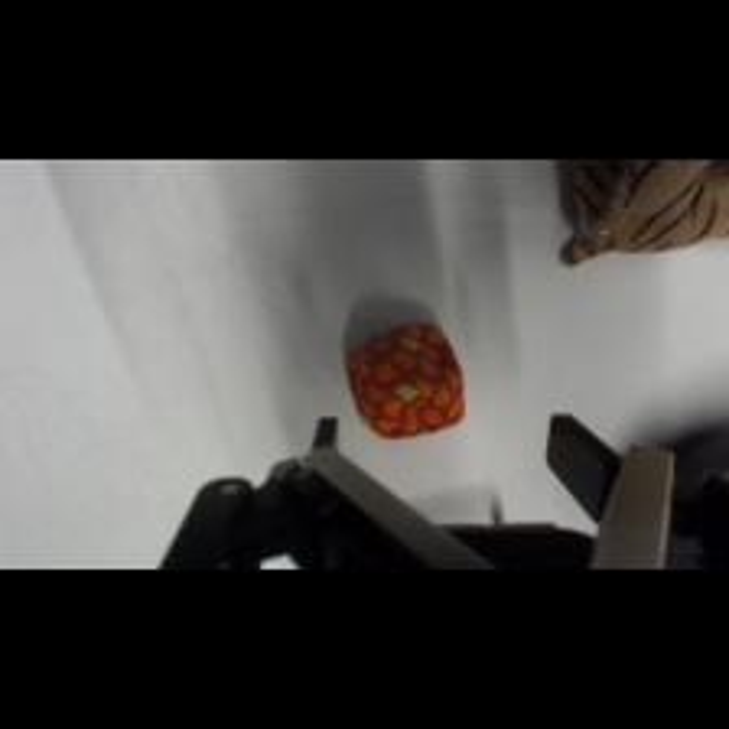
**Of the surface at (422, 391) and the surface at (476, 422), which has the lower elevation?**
the surface at (476, 422)

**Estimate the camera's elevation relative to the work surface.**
about 23.8 cm

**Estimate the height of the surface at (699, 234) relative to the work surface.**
about 4.8 cm

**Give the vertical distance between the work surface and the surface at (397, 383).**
about 5.2 cm

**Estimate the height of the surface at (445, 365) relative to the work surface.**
about 4.4 cm

